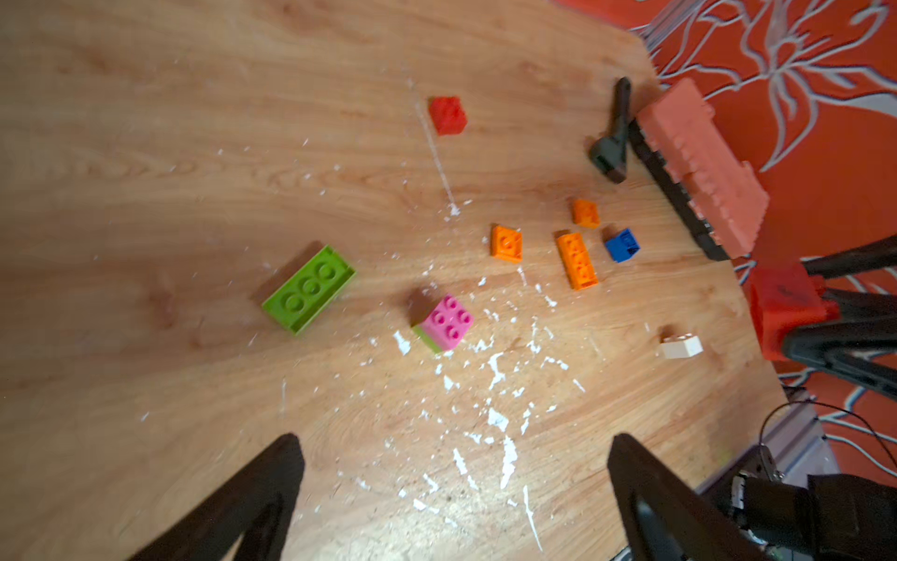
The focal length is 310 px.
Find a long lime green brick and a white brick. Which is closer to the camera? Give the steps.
Long lime green brick: at (309, 290), depth ≈ 24.3 cm
White brick: at (681, 346), depth ≈ 39.8 cm
Comparison: 24.3 < 39.8
Answer: long lime green brick
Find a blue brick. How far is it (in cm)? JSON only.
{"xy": [622, 245], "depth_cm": 40.7}
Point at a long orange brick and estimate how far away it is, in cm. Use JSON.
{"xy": [576, 261], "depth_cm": 37.7}
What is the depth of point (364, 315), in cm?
26.5
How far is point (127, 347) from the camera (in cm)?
19.7
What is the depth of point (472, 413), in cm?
28.2
